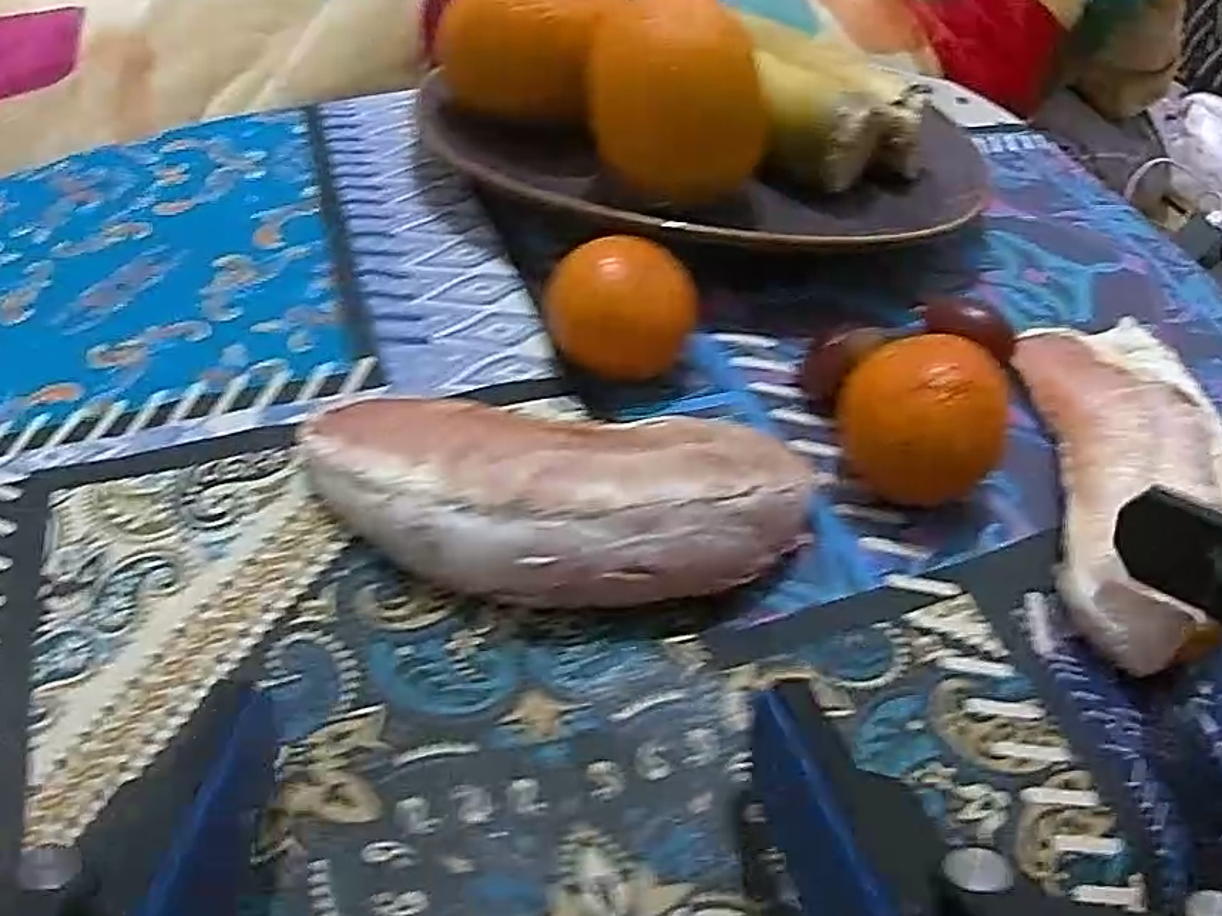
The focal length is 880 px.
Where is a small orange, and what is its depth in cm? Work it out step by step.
Position in the image: (620, 299)
Edges: (553, 273), (686, 339)
Apparent size = sqrt((686 - 553)^2 + (339 - 273)^2) = 148 px
True size ≈ 3.2 cm
Distance = focal length * true size / apparent size = 880 * 3.2 / 148 = 19.0 cm
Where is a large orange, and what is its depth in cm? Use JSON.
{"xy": [920, 409], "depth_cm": 15.5}
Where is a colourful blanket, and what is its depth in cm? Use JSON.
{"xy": [10, 30], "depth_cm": 45.0}
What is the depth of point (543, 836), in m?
0.12
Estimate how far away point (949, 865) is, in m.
0.07
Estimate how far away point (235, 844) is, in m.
0.09
